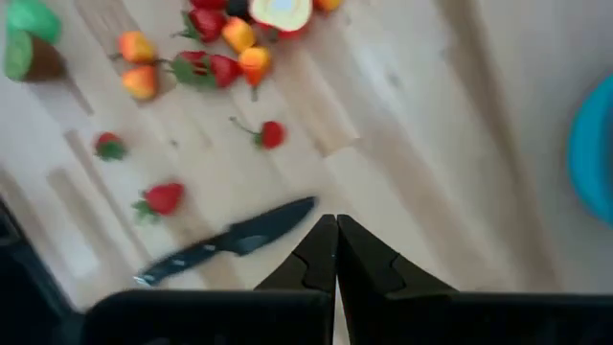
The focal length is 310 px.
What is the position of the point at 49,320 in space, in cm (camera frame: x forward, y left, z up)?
(33.6, 28.2, -16.0)

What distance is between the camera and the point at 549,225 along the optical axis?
25.9 centimetres

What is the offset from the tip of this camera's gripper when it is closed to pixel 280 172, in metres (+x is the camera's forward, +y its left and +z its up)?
(0.208, 0.038, 0.020)

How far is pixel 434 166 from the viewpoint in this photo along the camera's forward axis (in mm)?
307

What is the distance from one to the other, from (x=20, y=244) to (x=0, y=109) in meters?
0.147

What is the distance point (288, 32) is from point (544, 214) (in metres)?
0.272

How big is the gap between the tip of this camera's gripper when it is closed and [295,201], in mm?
207

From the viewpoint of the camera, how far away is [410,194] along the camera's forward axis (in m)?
0.310

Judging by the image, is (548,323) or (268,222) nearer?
(548,323)

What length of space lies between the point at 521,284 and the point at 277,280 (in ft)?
1.122

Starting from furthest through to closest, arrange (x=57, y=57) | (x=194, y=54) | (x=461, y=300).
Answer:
(x=57, y=57)
(x=194, y=54)
(x=461, y=300)

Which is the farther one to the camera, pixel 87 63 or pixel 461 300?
pixel 87 63

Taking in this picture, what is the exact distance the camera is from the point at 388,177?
1.019 feet

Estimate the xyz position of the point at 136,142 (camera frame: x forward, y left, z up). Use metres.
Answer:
(0.325, 0.180, 0.034)

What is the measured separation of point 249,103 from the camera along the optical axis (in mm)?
315

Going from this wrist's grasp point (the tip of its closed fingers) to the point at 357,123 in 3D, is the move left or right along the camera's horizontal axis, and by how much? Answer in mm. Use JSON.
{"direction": "right", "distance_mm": 39}

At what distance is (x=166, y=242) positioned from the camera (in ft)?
1.078

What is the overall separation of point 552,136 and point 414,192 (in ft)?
0.397

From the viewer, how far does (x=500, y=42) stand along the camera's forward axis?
0.253 metres

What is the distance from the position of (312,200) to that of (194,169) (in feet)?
0.417

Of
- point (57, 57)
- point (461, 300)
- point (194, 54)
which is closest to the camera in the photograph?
point (461, 300)

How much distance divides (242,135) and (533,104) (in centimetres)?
26.1

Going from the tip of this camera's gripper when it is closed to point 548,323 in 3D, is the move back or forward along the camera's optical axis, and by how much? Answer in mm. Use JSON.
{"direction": "back", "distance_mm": 74}

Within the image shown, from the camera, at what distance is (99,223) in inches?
13.05

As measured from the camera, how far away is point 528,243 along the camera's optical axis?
1.002 feet

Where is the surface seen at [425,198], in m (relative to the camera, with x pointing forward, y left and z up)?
(0.309, -0.118, -0.025)
